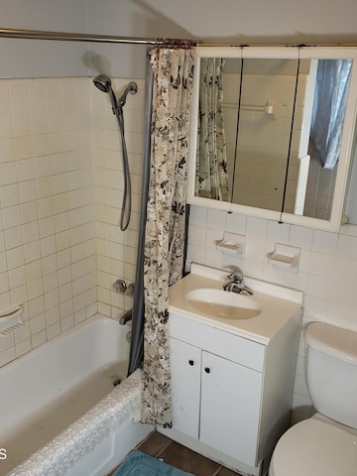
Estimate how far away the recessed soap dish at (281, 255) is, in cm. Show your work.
Edge pixels: (267, 253), (299, 261)
Actual span ≈ 14.8 cm
Span in the image = √((299 − 267)² + (261 − 253)²) = 33 px
Focal length ≈ 470 px
Depth = focal length × actual span / span in the image = 470 × 14.8 / 33 = 210.8 cm
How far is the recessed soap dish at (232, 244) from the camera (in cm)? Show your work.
Edge pixels: (214, 240), (244, 246)
Actual span ≈ 14.5 cm
Span in the image = √((244 − 214)² + (246 − 240)²) = 31 px
Depth = focal length × actual span / span in the image = 470 × 14.5 / 31 = 219.8 cm
